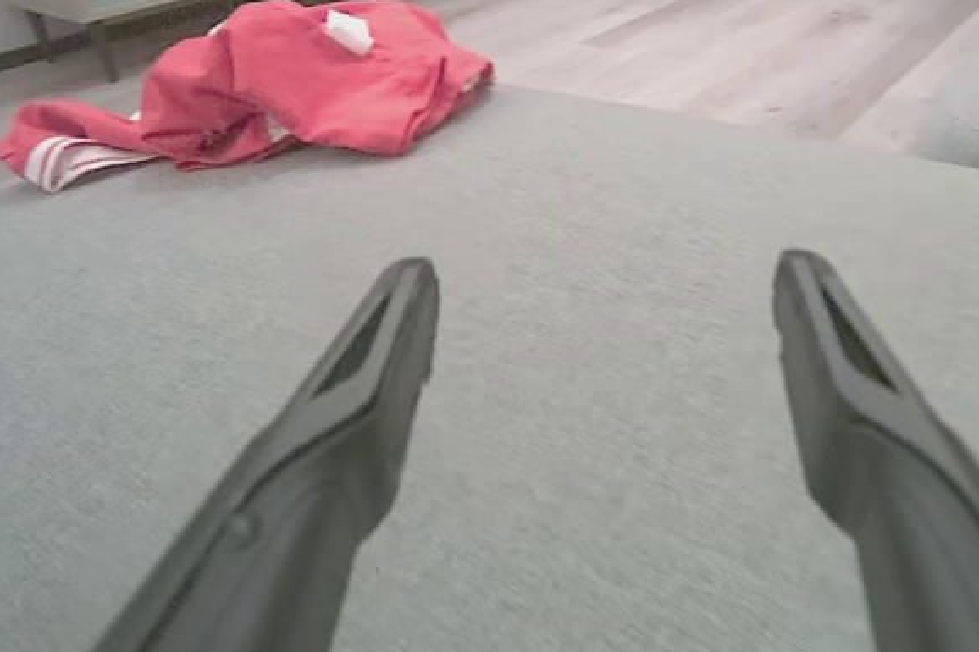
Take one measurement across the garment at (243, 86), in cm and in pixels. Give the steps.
Actual size ≈ 28.5 cm
Endpoints: (18, 110), (488, 61)
Size in the image = √((488 - 18)² + (110 - 61)²) = 473 px
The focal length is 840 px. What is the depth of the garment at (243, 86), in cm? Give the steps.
Depth = focal length · actual size / size in the image = 840 · 28.5 / 473 = 50.6 cm
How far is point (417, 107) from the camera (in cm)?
49.4
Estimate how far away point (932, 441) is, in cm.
7.7
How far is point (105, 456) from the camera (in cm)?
28.9
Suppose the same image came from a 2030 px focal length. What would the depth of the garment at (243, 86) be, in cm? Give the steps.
Depth = focal length · actual size / size in the image = 2030 · 28.5 / 473 = 122.3 cm
